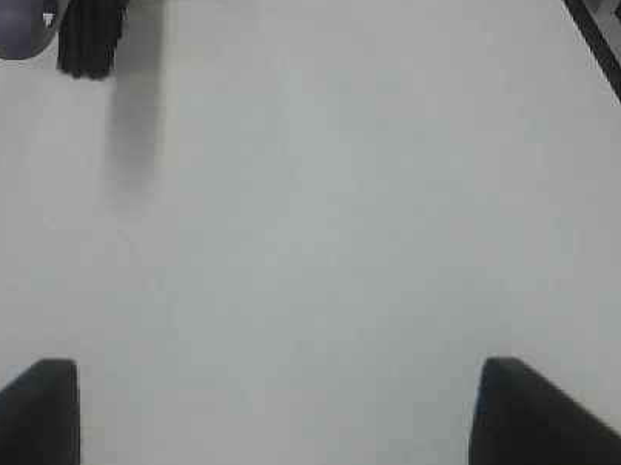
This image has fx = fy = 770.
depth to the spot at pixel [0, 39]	0.30 m
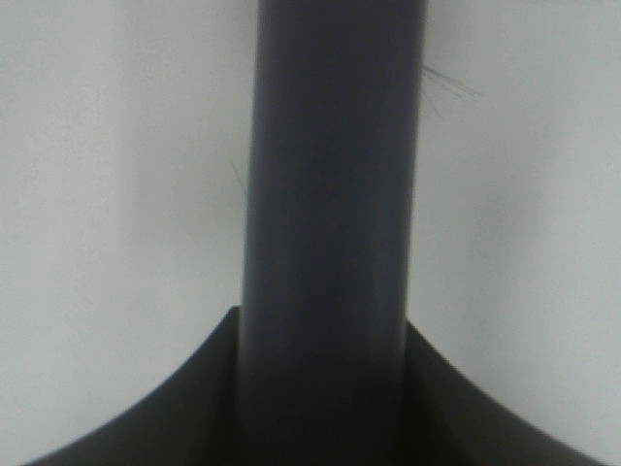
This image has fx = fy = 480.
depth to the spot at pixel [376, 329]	0.09 m
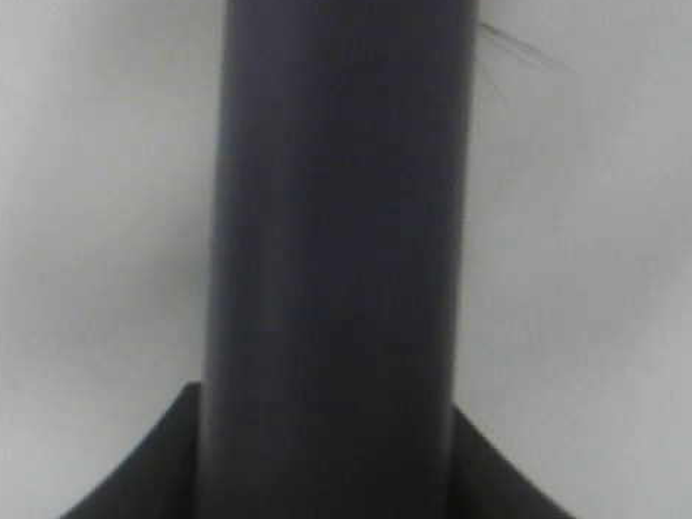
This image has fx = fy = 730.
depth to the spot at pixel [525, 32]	0.18 m
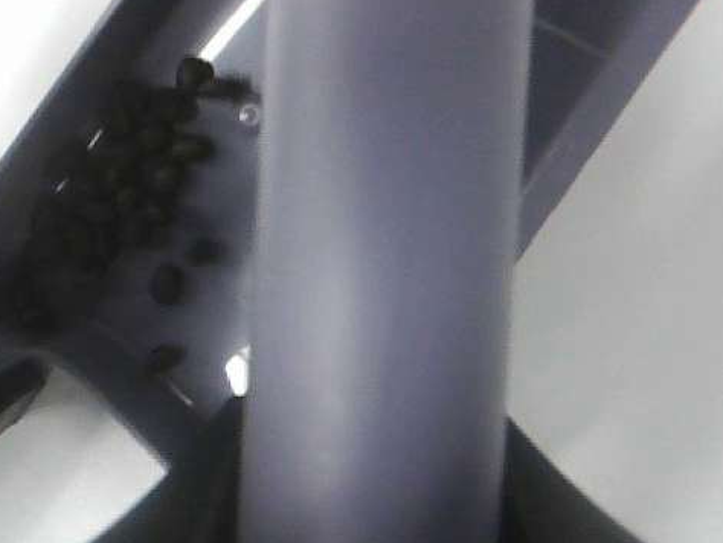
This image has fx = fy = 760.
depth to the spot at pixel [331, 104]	0.08 m
